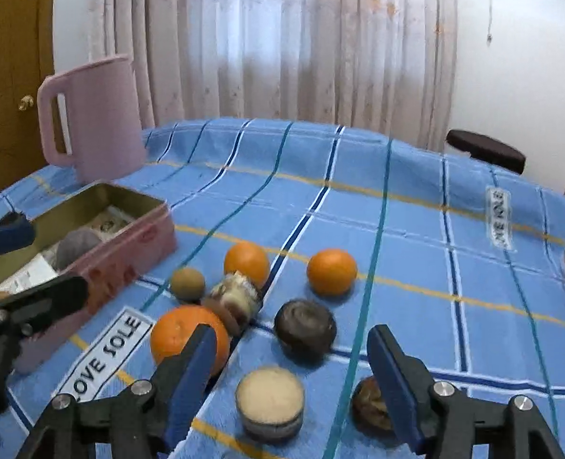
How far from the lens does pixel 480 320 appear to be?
0.595ft

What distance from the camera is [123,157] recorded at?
442 millimetres

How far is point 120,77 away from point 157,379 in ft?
1.595

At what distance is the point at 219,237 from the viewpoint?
27.9 cm

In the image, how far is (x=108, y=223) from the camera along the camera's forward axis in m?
0.309

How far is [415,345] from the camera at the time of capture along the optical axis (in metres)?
0.170

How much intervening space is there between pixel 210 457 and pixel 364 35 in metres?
1.755

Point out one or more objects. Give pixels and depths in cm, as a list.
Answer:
- round cream-topped cake [270,402]: 11.7 cm
- pink jug [94,115]: 38.1 cm
- open pink tin [106,253]: 19.7 cm
- grey-brown round fruit [77,245]: 19.9 cm
- small brown-green fruit [188,283]: 20.5 cm

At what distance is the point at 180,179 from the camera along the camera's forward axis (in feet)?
1.353

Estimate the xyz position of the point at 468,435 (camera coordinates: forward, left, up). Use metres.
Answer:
(0.047, -0.045, -0.049)

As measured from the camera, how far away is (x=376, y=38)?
1366 millimetres

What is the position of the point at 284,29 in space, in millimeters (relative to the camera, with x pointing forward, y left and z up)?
(1104, -4, 908)

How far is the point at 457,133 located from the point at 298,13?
52.08 inches

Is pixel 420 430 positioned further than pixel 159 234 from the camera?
No

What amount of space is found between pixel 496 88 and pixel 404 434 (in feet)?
8.560

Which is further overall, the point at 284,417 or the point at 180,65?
the point at 180,65

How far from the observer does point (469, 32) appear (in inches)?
63.10

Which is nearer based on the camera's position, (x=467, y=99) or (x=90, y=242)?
(x=90, y=242)
